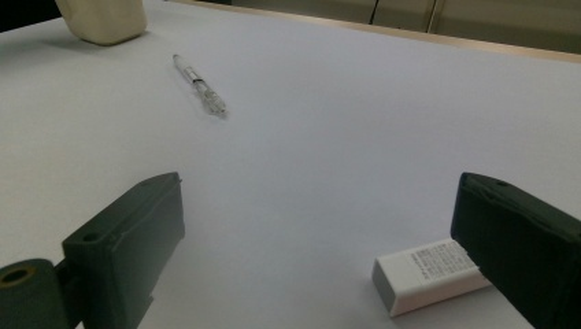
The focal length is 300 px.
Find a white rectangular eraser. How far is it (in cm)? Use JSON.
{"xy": [424, 274], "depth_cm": 12.2}
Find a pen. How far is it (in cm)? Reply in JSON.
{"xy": [208, 95], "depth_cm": 27.7}
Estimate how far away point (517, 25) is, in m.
1.228
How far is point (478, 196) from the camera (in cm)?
8.0
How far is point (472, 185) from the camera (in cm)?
8.3
